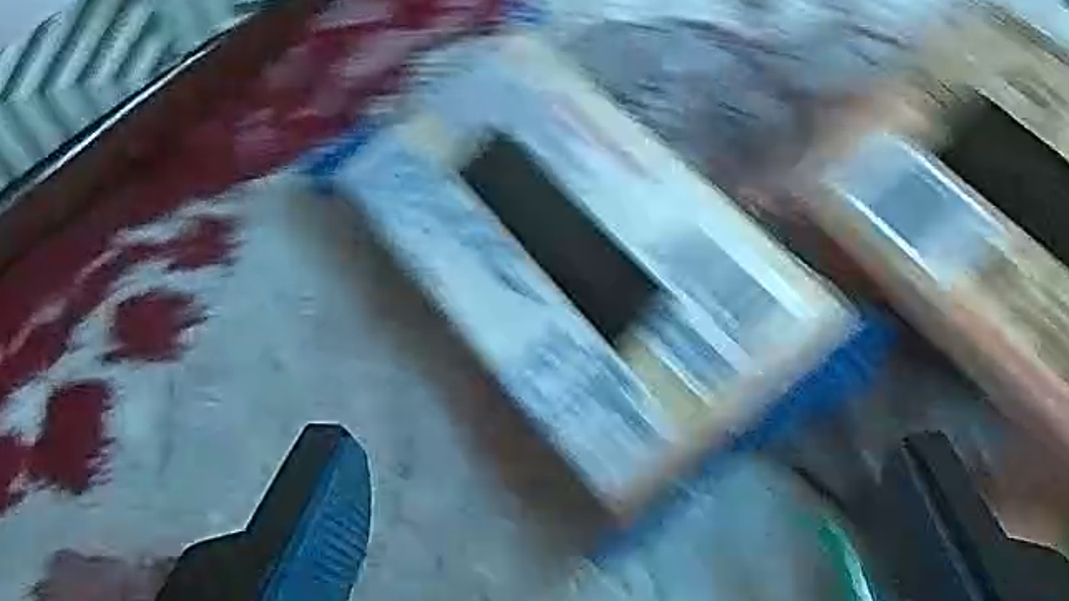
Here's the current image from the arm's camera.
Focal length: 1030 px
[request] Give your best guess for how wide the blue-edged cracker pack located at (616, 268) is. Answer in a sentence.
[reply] The span of the blue-edged cracker pack located at (616, 268) from edge to edge is 5.4 cm.
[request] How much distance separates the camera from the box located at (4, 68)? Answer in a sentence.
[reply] The box located at (4, 68) is at a depth of 23.1 cm.
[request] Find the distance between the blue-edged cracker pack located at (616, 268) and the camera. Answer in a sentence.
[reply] Judging by eye, the blue-edged cracker pack located at (616, 268) is 19.2 cm from the camera.
